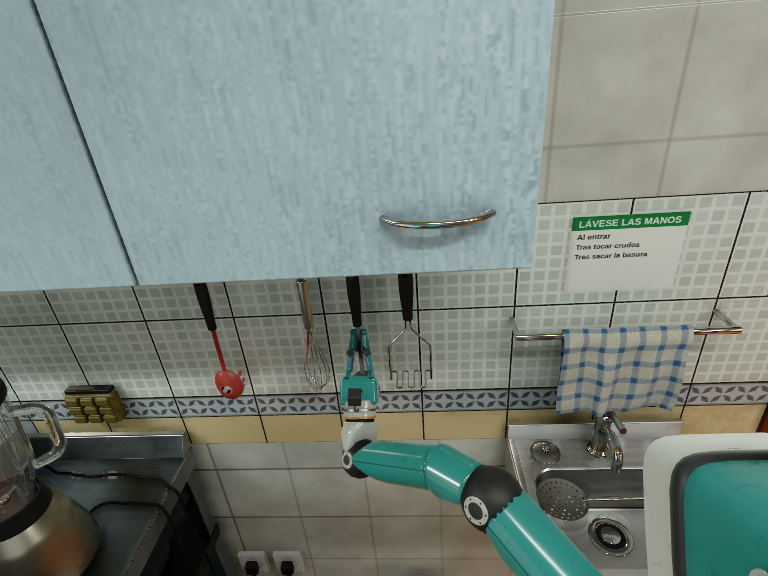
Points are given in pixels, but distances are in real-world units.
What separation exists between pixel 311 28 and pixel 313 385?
0.799 meters

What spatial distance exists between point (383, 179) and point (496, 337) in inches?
22.63

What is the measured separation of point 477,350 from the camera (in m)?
1.021

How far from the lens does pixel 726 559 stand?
0.576ft

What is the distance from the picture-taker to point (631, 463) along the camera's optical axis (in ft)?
3.410

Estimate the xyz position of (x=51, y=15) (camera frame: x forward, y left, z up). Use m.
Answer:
(0.471, 0.337, 0.276)

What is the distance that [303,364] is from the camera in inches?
41.84

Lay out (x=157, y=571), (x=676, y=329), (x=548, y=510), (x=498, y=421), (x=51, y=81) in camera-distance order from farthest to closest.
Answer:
(x=157, y=571), (x=498, y=421), (x=548, y=510), (x=676, y=329), (x=51, y=81)

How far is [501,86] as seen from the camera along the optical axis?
48.3 centimetres

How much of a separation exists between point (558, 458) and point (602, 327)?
0.322 meters

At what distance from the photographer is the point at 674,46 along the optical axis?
0.728 meters

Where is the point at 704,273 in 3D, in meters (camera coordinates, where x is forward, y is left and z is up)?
(0.908, -0.626, 0.028)

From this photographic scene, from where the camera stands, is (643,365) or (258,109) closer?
(258,109)

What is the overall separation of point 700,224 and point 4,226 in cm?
110.1

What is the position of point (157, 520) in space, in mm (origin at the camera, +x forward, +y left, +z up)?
(1035, 504, -517)

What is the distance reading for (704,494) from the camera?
0.625 ft

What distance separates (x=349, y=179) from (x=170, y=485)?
3.075ft

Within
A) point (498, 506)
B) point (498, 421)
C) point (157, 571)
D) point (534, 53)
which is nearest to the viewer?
point (534, 53)

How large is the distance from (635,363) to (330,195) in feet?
2.361

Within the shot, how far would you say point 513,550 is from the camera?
0.616 m

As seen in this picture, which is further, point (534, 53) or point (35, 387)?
point (35, 387)

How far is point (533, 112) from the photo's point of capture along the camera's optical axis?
0.494 meters

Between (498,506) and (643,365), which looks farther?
(643,365)
